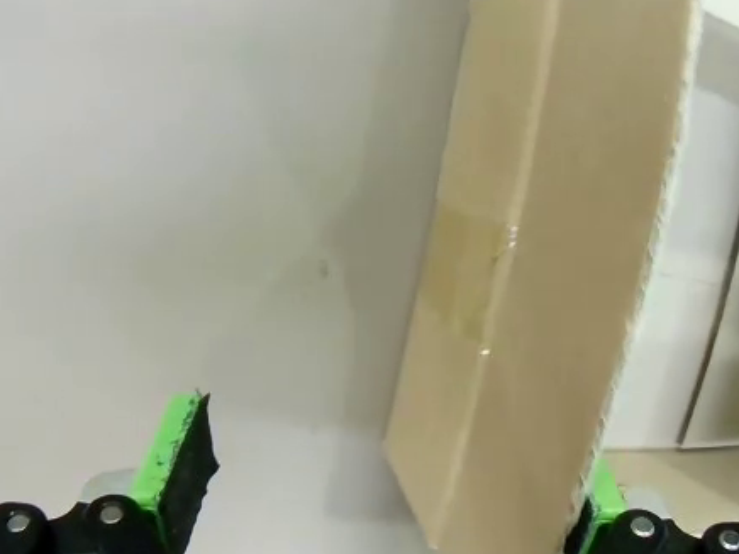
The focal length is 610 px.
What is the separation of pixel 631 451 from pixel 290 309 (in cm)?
25.5

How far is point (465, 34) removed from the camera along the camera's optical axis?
0.30 metres

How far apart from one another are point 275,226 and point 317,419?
11.1cm

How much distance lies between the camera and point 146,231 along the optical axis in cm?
29.3

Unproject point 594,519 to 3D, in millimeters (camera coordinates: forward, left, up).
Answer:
(104, -42, -45)

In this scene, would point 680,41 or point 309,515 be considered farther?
point 309,515

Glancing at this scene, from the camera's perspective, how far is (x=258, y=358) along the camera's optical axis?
32.1 centimetres

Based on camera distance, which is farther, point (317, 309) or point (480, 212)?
point (317, 309)

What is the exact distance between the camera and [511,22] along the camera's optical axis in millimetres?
240

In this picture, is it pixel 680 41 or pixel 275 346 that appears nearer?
pixel 680 41

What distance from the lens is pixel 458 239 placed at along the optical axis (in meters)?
0.27

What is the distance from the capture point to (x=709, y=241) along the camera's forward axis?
1.206 ft

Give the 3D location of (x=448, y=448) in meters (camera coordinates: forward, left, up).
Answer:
(0.236, -0.031, -0.068)

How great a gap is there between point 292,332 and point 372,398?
6.0 centimetres

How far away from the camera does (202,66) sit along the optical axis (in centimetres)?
28.2

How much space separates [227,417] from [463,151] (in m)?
0.19

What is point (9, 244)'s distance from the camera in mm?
279
